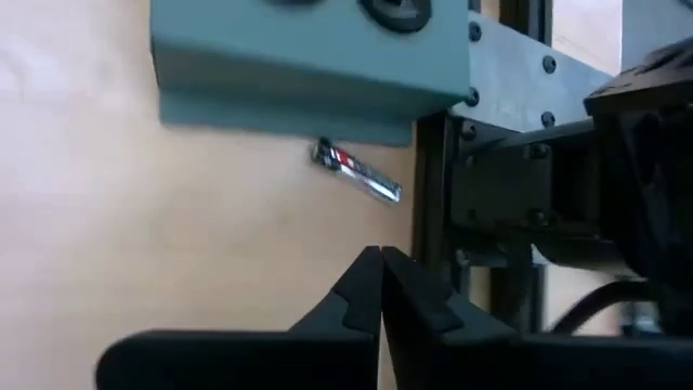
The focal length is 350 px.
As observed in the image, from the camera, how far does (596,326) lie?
0.736ft

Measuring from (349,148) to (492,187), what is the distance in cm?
6.5

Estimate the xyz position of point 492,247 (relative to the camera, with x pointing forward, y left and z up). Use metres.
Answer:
(0.146, -0.060, -0.021)

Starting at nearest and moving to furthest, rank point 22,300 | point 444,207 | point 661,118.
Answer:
1. point 661,118
2. point 22,300
3. point 444,207

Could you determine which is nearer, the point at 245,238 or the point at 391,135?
the point at 245,238

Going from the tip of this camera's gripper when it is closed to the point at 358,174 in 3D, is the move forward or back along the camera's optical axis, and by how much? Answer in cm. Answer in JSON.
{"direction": "forward", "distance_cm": 4.8}

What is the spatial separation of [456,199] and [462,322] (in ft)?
0.272

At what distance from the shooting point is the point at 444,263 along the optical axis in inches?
5.91

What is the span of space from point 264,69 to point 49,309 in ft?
0.338

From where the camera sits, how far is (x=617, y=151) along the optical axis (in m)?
0.094

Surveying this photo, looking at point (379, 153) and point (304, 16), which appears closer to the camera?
point (304, 16)

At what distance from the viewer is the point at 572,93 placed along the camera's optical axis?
0.618 feet

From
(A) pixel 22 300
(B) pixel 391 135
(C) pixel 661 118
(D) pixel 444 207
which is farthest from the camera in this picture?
(B) pixel 391 135

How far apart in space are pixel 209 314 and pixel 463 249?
0.107 m

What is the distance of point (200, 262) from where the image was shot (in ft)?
0.429

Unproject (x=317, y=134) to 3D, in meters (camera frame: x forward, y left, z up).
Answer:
(0.151, 0.013, 0.027)

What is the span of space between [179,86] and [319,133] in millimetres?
57

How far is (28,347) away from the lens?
0.108 m

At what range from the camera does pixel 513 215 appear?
114 millimetres

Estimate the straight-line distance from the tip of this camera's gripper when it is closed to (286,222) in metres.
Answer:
0.053

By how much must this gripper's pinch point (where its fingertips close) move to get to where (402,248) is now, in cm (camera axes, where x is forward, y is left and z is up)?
(6.0, -1.5, -0.6)

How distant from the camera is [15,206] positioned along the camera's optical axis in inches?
4.27

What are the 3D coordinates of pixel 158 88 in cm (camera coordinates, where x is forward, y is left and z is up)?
(12.6, 6.9, 4.0)

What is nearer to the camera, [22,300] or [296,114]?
[22,300]

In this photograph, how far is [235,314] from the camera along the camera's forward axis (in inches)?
5.32

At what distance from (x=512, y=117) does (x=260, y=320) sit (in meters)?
0.147

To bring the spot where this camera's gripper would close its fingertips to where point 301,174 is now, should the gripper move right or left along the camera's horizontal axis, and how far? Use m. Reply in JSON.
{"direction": "left", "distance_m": 0.031}
